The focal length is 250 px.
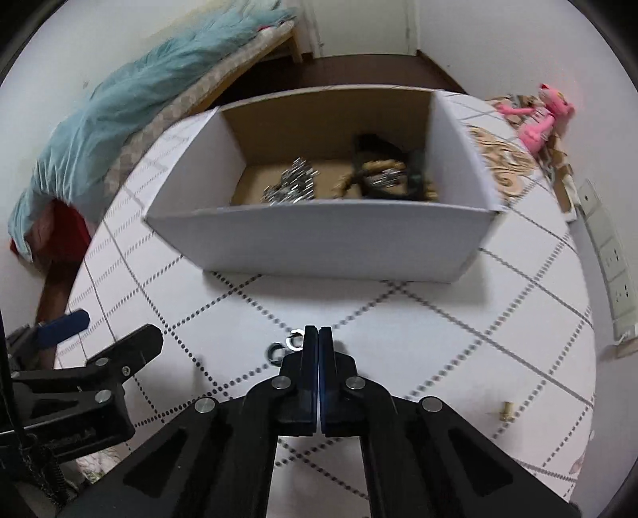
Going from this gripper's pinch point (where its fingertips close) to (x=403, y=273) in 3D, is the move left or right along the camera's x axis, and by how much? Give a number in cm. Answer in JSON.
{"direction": "right", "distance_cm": 4.8}

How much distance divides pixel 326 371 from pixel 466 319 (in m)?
0.095

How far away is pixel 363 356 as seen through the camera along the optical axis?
5.08 inches

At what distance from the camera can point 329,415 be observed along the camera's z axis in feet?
0.223

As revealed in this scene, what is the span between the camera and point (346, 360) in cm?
9.4

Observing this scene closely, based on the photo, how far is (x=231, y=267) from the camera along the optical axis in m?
0.158

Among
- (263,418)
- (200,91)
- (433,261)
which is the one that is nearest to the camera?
(263,418)

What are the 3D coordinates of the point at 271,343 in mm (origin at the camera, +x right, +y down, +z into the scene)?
(-28, 43, 141)

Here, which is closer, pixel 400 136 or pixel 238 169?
pixel 400 136

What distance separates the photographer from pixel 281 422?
0.066 metres

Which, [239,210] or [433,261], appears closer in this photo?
[239,210]

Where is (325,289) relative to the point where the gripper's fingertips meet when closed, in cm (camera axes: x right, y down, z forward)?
(0.4, -2.5, 2.2)

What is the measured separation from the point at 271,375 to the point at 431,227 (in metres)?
0.115

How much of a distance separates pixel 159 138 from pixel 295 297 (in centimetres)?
42.0

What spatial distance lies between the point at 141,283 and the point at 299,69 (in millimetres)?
2123

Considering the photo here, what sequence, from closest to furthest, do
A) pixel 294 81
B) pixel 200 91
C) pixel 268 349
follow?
pixel 268 349
pixel 200 91
pixel 294 81

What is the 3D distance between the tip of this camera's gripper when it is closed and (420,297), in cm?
6.4

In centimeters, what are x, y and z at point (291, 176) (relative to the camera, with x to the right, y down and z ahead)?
(-2.1, -7.6, 18.7)

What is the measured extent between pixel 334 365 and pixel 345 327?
48 millimetres

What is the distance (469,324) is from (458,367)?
27 mm

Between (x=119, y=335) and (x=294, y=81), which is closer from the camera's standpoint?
(x=119, y=335)

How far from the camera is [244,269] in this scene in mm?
160

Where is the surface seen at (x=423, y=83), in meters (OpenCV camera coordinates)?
(0.681, -1.208, 1.127)

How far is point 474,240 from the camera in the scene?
3.72 inches

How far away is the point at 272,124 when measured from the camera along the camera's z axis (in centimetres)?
17.5

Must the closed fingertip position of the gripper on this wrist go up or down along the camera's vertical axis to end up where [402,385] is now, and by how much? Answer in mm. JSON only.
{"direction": "down", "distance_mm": 26}

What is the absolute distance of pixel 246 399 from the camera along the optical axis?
0.229 ft
